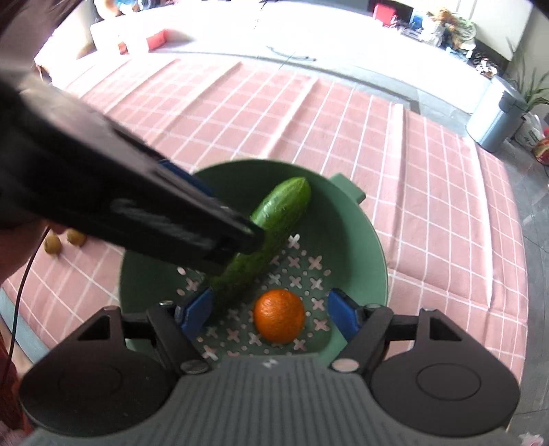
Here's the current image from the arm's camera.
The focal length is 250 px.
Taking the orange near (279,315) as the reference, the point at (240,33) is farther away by 1.120 metres.
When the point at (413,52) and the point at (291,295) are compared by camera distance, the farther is the point at (413,52).
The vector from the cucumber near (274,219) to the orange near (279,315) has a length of 0.072 metres.
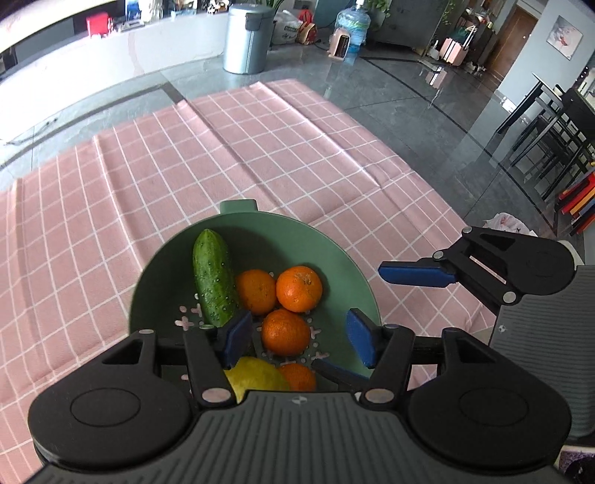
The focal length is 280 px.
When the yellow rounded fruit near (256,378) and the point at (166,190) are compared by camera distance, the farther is the point at (166,190).
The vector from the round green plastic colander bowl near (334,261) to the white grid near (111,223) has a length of 0.264 metres.
